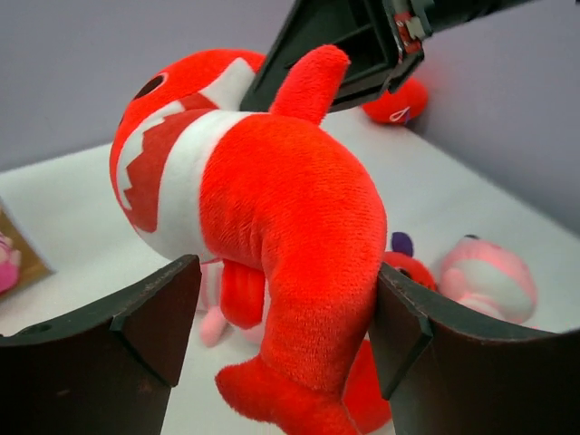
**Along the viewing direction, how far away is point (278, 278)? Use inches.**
4.7 inches

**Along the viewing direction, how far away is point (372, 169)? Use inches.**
25.1 inches

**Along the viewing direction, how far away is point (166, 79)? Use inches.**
7.3 inches

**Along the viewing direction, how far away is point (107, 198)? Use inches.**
22.3 inches

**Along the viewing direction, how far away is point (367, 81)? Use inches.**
7.2 inches

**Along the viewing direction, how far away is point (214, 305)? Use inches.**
15.5 inches

